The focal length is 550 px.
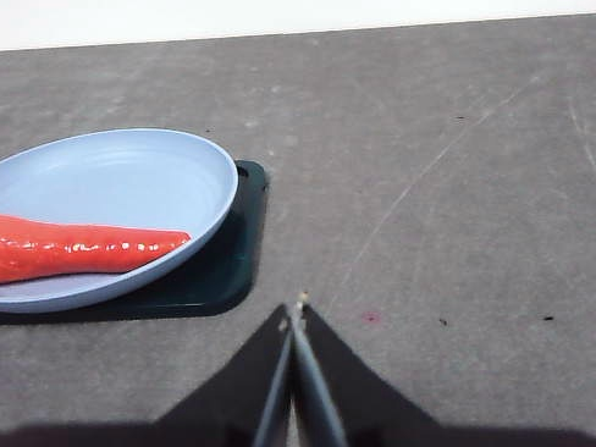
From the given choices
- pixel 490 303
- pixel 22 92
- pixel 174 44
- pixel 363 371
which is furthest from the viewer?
pixel 174 44

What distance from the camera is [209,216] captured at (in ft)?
1.156

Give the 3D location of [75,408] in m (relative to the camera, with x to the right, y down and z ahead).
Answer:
(-0.104, 0.087, 0.260)

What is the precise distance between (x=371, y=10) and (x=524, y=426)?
596 millimetres

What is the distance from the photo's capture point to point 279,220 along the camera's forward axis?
1.231 feet

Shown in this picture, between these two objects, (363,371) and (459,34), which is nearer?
(363,371)

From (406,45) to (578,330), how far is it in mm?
461

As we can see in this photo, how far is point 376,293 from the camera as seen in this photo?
31.0cm

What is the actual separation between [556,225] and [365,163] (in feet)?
0.474

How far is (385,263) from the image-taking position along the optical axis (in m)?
0.331

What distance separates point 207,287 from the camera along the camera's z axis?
0.313 meters

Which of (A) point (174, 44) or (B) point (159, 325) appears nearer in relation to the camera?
(B) point (159, 325)

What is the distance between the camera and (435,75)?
57.3 cm

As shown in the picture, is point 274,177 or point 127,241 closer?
point 127,241

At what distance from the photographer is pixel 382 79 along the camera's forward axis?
57.0 centimetres

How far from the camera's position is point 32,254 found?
12.01 inches

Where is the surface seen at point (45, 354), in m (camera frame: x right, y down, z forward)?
(-0.131, 0.068, 0.288)

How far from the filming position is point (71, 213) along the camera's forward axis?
38.2 centimetres

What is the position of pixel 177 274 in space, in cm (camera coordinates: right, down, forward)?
(-7.1, 3.0, 32.5)

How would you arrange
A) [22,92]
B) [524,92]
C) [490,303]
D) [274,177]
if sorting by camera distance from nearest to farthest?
1. [490,303]
2. [274,177]
3. [524,92]
4. [22,92]

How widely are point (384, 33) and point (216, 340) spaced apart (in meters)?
0.537

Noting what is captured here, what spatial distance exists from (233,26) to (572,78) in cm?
41.7

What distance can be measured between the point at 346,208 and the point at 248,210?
67 mm
